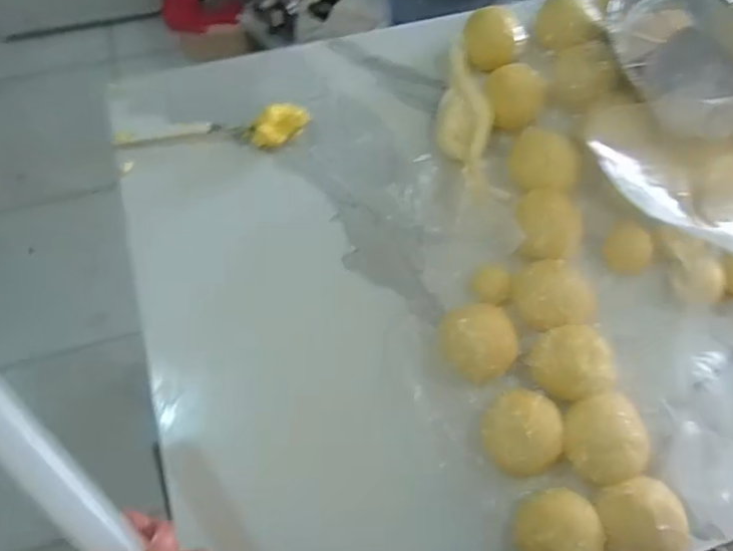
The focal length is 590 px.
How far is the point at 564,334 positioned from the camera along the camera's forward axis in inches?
18.77

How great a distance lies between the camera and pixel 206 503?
485 mm

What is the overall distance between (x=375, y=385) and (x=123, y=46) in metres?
1.416

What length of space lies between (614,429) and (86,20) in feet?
5.152

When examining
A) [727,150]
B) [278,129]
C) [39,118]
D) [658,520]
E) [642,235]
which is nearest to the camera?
[658,520]

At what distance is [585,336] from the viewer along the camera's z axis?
0.475m

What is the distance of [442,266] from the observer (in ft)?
1.771

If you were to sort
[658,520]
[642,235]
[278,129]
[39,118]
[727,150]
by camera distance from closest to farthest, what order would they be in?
[658,520], [727,150], [642,235], [278,129], [39,118]

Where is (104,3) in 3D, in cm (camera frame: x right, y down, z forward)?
(-62.1, -65.4, 153.0)

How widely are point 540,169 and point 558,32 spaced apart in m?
0.168

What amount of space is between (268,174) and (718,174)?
0.412m

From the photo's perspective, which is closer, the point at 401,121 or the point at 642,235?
the point at 642,235

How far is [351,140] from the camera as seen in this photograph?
615 millimetres

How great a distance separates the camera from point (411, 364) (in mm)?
500

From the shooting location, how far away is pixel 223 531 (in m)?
0.480

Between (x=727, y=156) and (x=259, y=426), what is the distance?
46.2 cm

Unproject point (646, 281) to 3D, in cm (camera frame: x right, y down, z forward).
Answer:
(26.6, 0.6, 53.2)

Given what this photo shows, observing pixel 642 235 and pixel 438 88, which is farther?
pixel 438 88

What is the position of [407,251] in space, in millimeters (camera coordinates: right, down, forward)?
(42, -22, 554)

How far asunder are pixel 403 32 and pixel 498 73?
12.2cm

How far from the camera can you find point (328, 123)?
24.56 inches

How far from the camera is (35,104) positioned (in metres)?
1.613

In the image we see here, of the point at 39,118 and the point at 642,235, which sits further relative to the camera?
the point at 39,118
